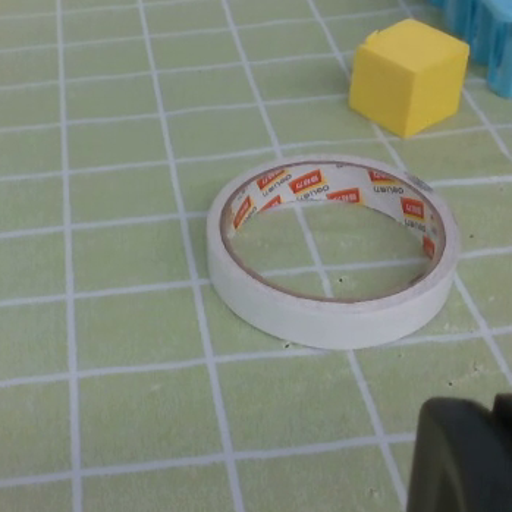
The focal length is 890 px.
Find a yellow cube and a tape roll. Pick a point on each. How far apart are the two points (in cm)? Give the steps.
Yellow cube: at (408, 75), depth ≈ 39.6 cm
Tape roll: at (336, 324), depth ≈ 31.1 cm
Difference in the image plane ≈ 11.3 cm
Depth difference = 39.6 − 31.1 = 8.5 cm
Straight-line distance = √(difference in the image plane² + depth difference²) = √(11.3² + 8.5²) = 14.1 cm
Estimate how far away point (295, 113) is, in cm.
43.8
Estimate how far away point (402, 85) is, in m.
0.40
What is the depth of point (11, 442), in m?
0.30
